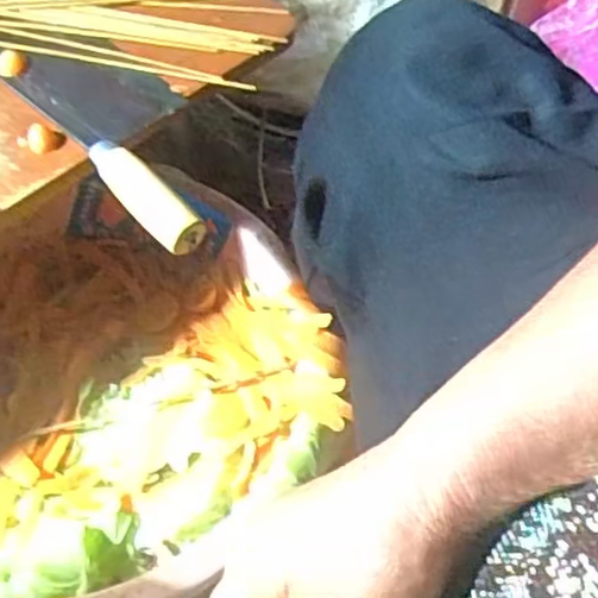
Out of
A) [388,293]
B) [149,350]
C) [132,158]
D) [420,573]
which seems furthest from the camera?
[149,350]

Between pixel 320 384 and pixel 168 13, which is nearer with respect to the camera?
pixel 320 384

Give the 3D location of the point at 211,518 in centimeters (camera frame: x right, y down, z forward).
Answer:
(-6.0, 15.1, 54.2)

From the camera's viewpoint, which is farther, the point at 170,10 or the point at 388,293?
the point at 170,10

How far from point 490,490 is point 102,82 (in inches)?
17.02

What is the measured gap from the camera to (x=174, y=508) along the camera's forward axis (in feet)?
1.79

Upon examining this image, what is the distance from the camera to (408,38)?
36.0cm

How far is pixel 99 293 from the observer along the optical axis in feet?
2.24

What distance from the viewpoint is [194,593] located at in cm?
48.0

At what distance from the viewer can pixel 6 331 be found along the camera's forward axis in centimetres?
65.2

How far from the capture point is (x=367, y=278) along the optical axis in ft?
1.27

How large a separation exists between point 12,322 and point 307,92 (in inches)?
15.10

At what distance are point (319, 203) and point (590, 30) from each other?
23.91 inches

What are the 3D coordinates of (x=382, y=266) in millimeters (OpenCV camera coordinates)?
(39, -15, 373)

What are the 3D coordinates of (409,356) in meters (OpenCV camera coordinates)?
(0.053, 0.027, 0.377)

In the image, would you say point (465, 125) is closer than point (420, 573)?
No

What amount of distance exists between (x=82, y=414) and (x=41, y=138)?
0.21 metres

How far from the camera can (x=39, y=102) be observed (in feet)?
1.83

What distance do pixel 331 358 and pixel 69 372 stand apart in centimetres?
21.0

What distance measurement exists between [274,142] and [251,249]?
225 mm

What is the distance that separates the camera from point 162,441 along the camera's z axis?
1.893ft

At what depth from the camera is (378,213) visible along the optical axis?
0.36m

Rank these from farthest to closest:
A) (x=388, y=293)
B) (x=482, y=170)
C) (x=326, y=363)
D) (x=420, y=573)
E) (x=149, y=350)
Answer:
(x=149, y=350), (x=326, y=363), (x=388, y=293), (x=482, y=170), (x=420, y=573)
